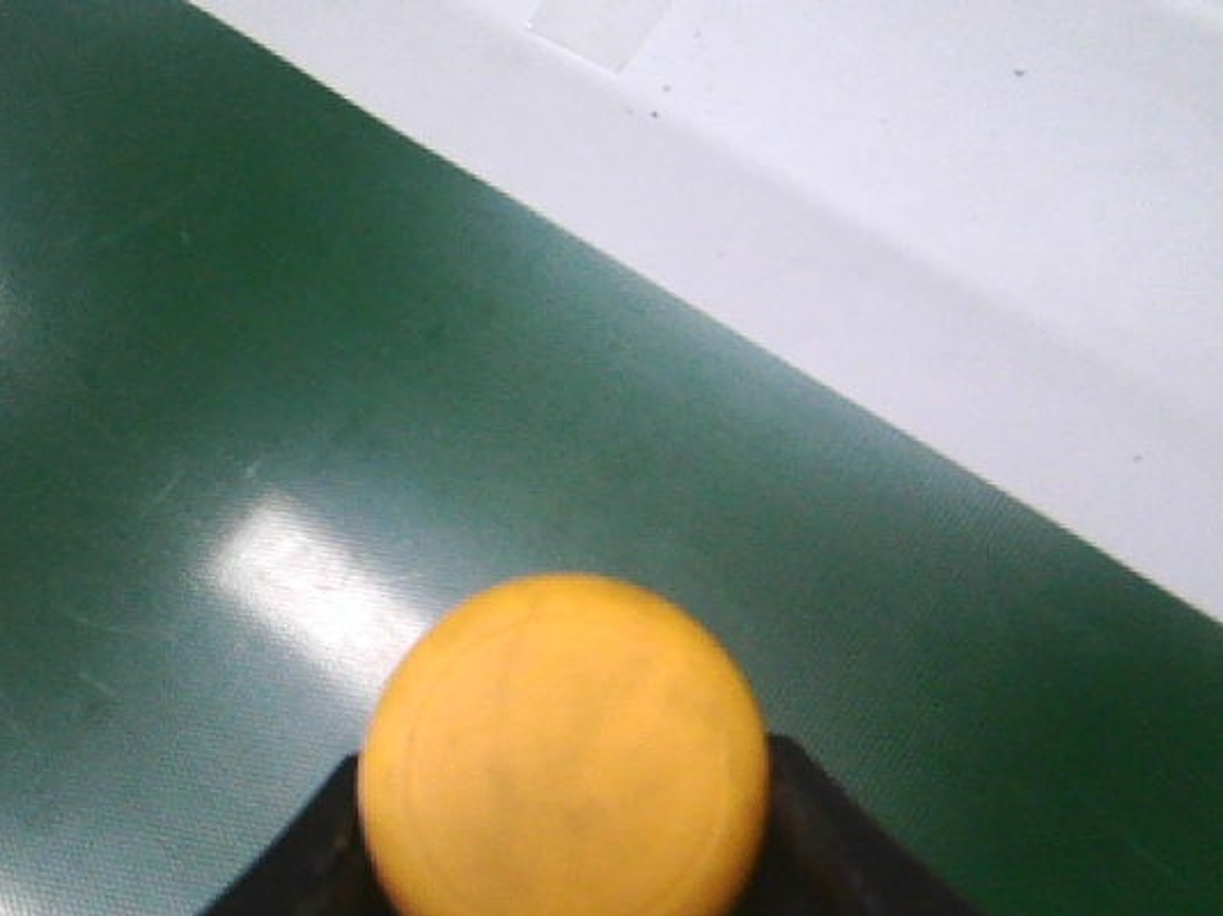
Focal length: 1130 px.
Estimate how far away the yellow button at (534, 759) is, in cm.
10.2
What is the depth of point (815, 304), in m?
0.279
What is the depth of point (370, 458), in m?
0.200
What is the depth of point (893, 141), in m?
0.292
